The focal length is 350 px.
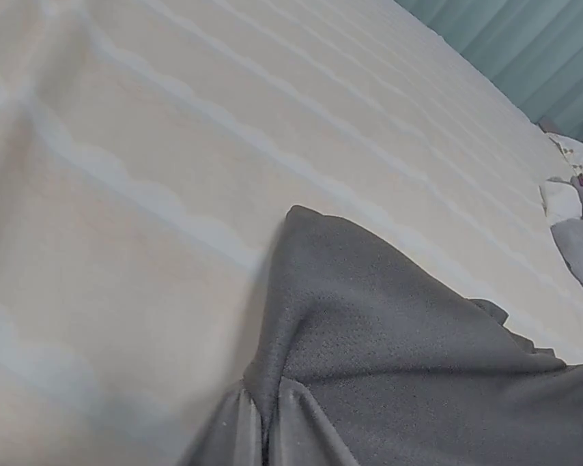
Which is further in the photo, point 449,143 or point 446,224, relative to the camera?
point 449,143

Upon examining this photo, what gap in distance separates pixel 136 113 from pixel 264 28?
19.2cm

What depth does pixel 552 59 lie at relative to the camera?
4.057 feet

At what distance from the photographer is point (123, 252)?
121mm

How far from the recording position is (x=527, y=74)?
4.340ft

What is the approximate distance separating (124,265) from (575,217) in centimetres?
64.9

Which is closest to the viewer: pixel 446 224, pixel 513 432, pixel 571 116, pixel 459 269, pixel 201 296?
pixel 201 296

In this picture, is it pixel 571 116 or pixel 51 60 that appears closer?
pixel 51 60

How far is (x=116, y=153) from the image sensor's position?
141 millimetres

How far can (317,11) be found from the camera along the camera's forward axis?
1.348 feet

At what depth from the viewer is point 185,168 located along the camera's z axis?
0.521 feet

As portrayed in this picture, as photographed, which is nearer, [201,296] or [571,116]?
[201,296]

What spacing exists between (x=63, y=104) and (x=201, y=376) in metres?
0.131

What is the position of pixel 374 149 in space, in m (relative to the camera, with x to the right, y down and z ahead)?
(0.066, -0.065, 0.271)

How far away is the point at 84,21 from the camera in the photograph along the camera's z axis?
16.8 cm

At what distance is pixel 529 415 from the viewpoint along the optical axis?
172 millimetres

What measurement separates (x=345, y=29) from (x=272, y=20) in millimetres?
157

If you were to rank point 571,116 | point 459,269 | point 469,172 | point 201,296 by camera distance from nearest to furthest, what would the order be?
point 201,296, point 459,269, point 469,172, point 571,116

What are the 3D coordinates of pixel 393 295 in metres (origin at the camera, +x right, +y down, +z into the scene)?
(0.045, 0.028, 0.154)

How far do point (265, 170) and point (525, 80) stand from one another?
66.81 inches

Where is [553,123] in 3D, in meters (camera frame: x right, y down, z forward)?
(1.273, -0.505, 1.445)

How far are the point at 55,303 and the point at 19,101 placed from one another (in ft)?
0.307

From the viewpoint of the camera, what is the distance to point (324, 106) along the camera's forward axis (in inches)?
10.50
